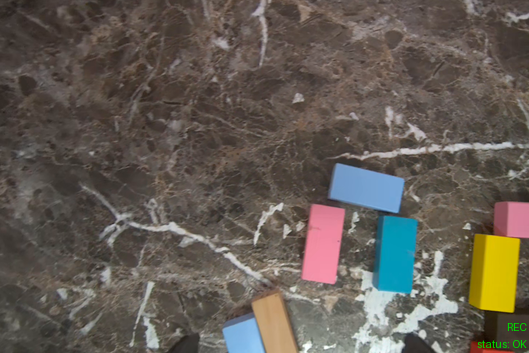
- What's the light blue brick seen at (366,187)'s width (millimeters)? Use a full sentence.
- Side to side, the width of the light blue brick seen at (366,187) is about 29 mm.
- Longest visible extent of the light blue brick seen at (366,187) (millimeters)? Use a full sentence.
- Along its longest axis, the light blue brick seen at (366,187) measures 63 mm.
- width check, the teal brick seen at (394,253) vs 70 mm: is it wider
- no
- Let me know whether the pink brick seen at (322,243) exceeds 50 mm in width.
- no
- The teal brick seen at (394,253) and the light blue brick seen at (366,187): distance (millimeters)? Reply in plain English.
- Straight-line distance, the teal brick seen at (394,253) to the light blue brick seen at (366,187): 57 mm.
